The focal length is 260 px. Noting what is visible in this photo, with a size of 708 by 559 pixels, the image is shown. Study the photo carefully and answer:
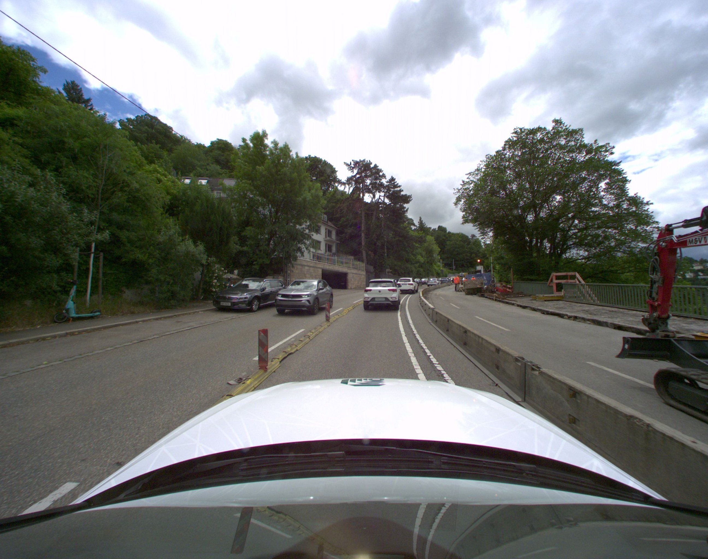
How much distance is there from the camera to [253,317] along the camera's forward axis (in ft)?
34.1

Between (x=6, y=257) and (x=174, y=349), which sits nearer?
(x=174, y=349)

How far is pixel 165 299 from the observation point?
11.4 m

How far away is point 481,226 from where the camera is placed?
91.5 ft

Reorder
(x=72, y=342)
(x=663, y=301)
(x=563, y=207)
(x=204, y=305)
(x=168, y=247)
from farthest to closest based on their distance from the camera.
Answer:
(x=563, y=207) → (x=204, y=305) → (x=168, y=247) → (x=72, y=342) → (x=663, y=301)

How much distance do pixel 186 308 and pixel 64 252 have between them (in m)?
4.82

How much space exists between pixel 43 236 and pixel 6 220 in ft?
2.73

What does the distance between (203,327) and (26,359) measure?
3693mm

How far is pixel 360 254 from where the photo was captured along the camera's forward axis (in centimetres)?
5113

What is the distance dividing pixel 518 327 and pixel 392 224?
3726cm

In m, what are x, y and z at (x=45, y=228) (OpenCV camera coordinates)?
(-8.28, -1.28, 7.00)

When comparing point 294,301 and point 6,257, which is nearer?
point 6,257

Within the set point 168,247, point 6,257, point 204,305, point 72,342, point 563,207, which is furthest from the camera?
point 563,207

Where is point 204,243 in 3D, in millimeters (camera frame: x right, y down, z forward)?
(-7539, -1671, 12963)

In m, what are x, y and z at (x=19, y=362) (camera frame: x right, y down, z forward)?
(-5.77, 1.43, 4.51)

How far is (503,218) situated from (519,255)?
11.8ft

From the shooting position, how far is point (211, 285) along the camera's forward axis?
14.2 meters

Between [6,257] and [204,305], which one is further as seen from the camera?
[204,305]

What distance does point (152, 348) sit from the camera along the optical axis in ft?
18.5

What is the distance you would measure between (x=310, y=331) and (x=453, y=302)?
461 inches

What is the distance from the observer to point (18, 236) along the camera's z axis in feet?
19.7

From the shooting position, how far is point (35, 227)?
21.1 ft

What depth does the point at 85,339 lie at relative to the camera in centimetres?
612
